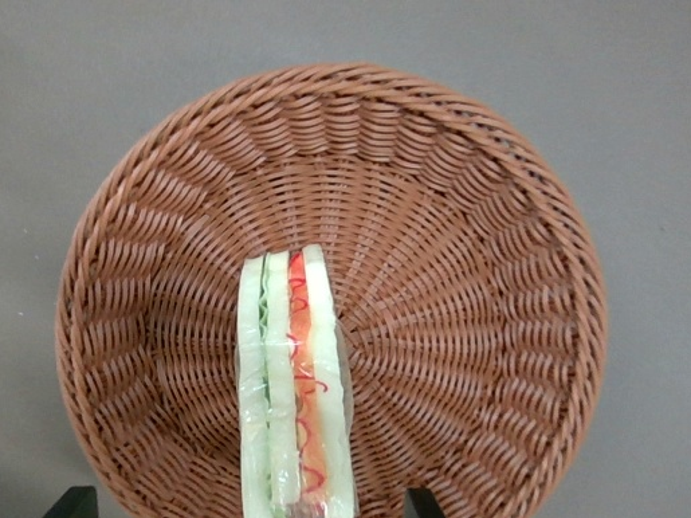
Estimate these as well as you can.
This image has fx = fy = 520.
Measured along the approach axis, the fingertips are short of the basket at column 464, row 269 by 15.1cm.
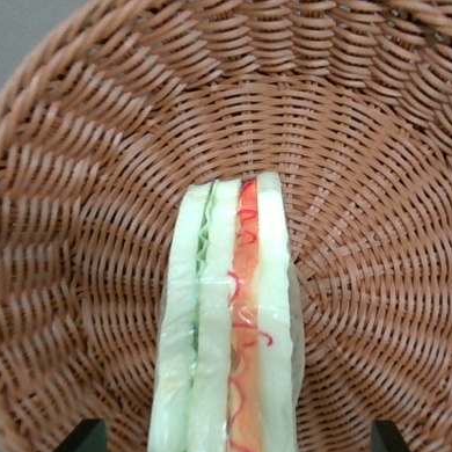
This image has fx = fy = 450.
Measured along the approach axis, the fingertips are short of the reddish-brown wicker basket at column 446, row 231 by 8.0cm.
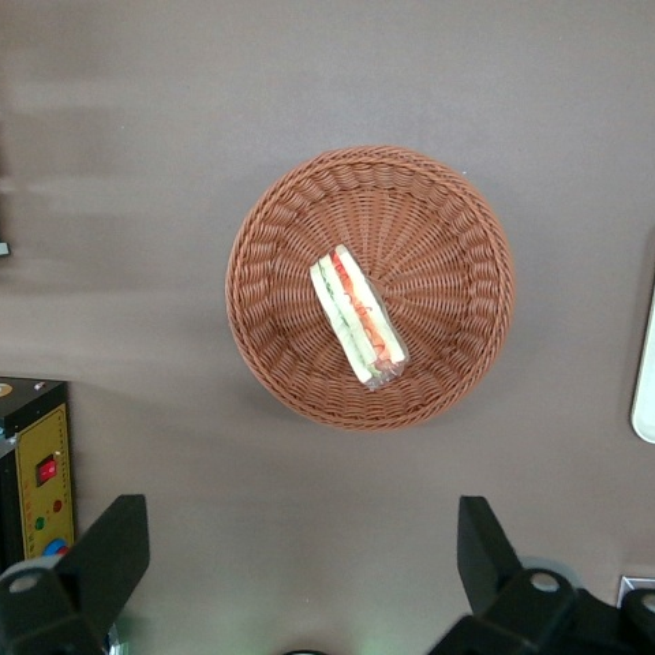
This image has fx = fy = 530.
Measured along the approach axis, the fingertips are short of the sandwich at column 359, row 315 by 34.8cm.
